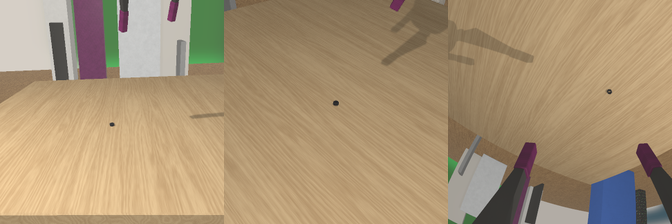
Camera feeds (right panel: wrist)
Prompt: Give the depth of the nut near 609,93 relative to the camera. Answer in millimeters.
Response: 310 millimeters

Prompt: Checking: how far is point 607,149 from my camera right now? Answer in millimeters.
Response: 464 millimeters

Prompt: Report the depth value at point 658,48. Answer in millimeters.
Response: 218 millimeters

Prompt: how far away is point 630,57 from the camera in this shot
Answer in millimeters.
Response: 247 millimeters

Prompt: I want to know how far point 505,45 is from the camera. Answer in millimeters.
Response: 281 millimeters

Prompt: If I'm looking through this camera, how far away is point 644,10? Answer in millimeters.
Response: 180 millimeters

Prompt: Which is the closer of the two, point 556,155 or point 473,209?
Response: point 556,155

